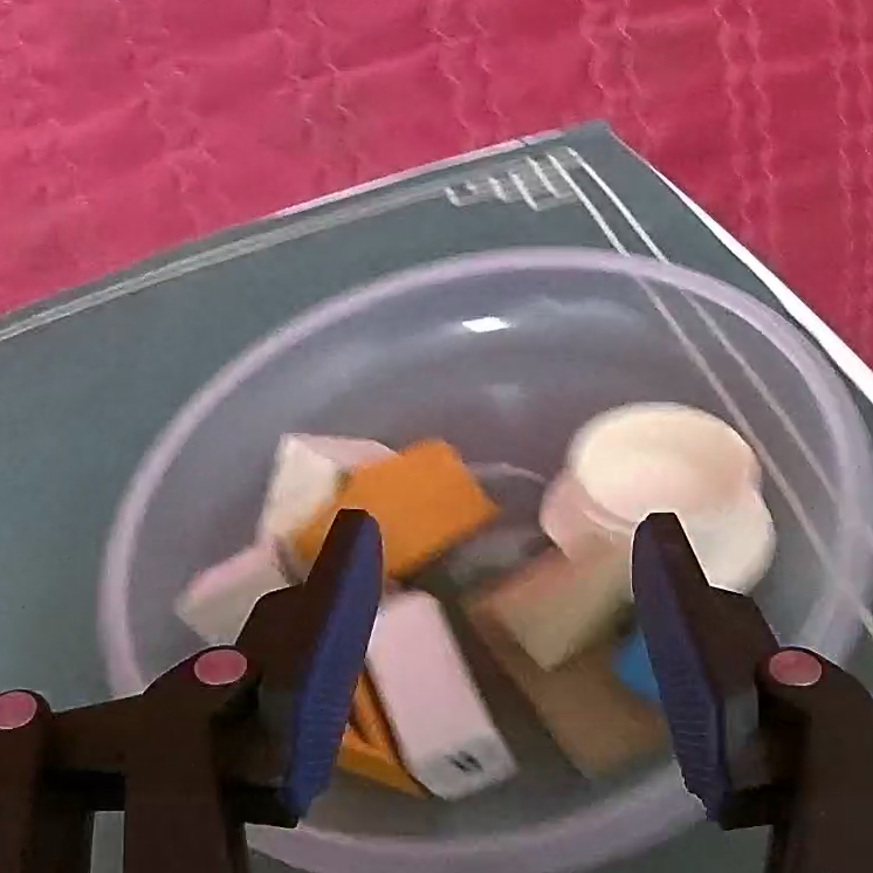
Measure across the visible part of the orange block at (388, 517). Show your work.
Real size ≈ 3.2 cm
Endpoints: (357, 468), (420, 567)
Apparent size = sqrt((420 - 357)^2 + (567 - 468)^2) = 117 px
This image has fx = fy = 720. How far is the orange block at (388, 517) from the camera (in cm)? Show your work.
Distance = focal length * real size / apparent size = 720 * 3.2 / 117 = 19.7 cm
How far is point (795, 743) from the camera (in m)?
0.065
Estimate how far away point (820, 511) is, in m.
0.167
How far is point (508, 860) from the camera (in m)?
0.108
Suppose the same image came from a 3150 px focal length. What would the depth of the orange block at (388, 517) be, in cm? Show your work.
Distance = focal length * real size / apparent size = 3150 * 3.2 / 117 = 86.2 cm
